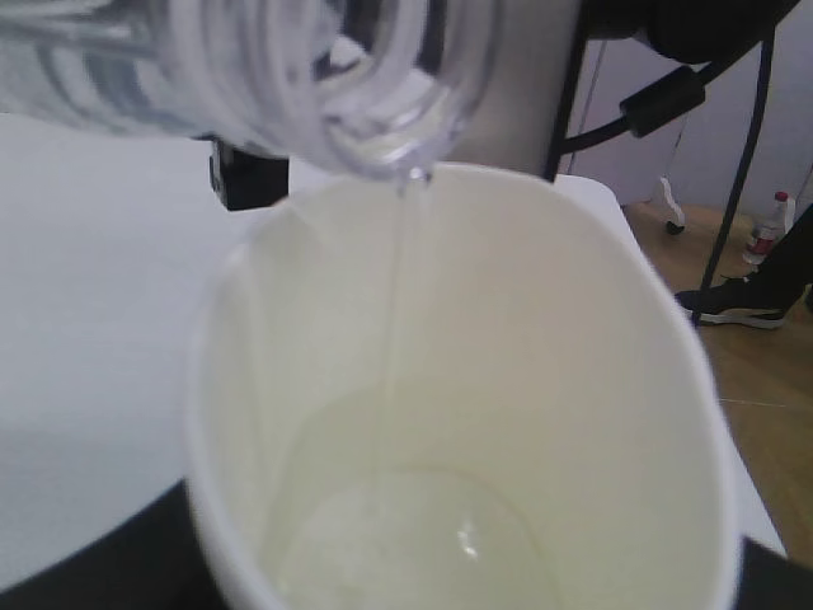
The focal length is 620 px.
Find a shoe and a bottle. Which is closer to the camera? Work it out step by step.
Shoe: at (743, 301), depth ≈ 184.9 cm
Bottle: at (771, 228), depth ≈ 217.1 cm
Comparison: 184.9 < 217.1
Closer to the camera: shoe
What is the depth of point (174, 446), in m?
0.272
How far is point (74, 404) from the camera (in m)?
0.286
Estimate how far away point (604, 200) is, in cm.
51.6
